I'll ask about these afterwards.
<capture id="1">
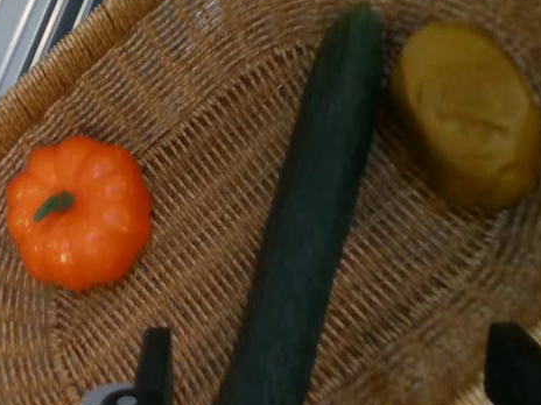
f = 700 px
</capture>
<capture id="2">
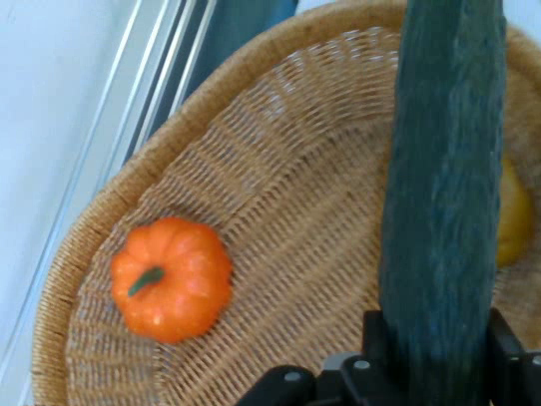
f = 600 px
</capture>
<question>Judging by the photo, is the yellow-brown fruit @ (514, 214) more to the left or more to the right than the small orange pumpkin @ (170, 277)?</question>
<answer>right</answer>
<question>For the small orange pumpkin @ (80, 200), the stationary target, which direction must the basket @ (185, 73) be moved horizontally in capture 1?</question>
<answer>left</answer>
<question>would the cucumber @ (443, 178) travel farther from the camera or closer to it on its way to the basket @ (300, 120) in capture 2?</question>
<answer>farther</answer>
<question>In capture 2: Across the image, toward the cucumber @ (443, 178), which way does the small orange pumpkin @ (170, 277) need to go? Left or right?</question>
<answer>right</answer>
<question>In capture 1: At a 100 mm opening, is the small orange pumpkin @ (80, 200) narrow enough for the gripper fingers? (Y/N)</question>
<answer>Y</answer>
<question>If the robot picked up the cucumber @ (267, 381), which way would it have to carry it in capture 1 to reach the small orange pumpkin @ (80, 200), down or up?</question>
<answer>up</answer>
